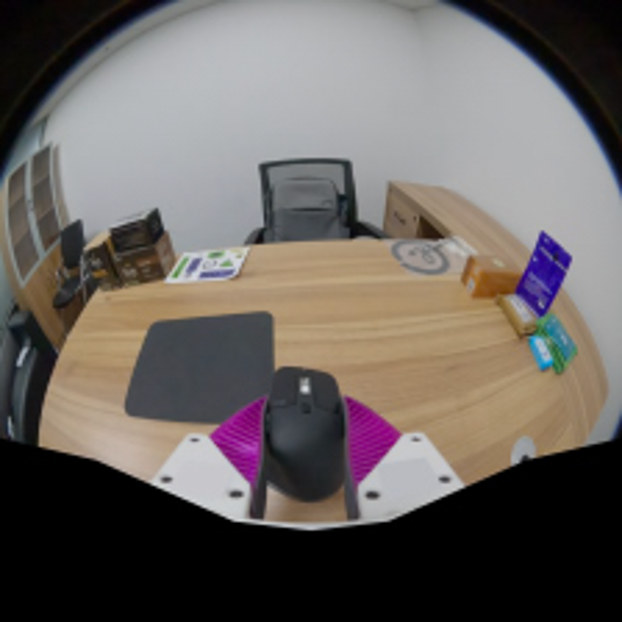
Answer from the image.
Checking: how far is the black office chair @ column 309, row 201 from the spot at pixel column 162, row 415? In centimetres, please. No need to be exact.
Estimated: 90 centimetres.
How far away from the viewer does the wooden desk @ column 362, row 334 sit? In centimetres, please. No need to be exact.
Depth: 39 centimetres.
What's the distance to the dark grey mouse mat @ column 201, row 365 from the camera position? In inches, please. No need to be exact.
Roughly 14 inches from the viewpoint.
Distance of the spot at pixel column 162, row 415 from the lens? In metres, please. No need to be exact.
Roughly 0.28 metres from the viewpoint.
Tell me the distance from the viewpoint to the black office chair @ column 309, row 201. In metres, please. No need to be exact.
It's roughly 0.92 metres from the lens.
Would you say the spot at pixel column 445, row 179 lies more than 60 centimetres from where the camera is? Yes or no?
yes
